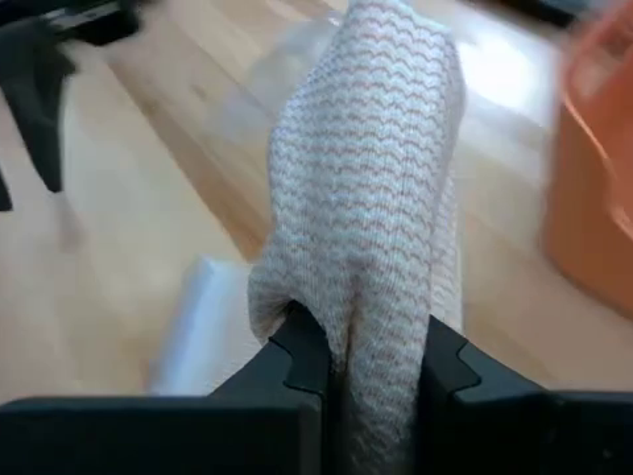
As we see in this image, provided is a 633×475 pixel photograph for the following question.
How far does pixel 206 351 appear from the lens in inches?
10.73

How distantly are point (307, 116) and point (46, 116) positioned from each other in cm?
19.6

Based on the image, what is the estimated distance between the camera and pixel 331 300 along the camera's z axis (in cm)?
7.9

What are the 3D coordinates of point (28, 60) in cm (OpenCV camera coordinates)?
(-14.9, -9.2, 22.2)

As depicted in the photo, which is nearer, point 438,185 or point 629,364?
point 438,185

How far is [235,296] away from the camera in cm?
29.0

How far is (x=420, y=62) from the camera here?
8.3 cm

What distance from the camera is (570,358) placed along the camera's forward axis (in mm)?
226

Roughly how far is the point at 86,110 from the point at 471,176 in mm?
391

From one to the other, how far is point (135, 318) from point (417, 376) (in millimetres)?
267

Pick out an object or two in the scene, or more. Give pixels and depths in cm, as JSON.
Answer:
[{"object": "bandage", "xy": [361, 198], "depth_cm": 7.8}]

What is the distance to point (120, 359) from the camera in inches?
11.09

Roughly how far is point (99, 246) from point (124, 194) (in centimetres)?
5.1

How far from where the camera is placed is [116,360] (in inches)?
11.09

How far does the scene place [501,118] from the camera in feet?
1.078

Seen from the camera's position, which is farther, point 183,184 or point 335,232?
point 183,184

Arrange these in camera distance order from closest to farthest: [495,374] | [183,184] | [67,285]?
[495,374] < [67,285] < [183,184]

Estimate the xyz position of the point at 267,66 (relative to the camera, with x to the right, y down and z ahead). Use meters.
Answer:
(-0.049, -0.171, 0.426)
